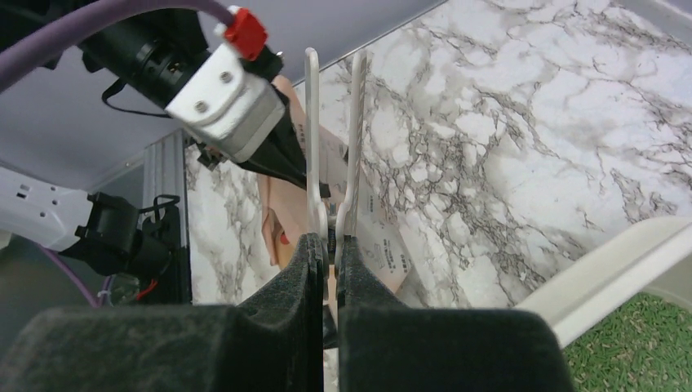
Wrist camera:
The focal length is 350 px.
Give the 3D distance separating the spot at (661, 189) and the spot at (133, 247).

I'd say 62.8cm.

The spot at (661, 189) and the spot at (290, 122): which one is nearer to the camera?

The spot at (290, 122) is closer to the camera.

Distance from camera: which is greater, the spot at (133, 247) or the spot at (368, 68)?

The farther one is the spot at (368, 68).

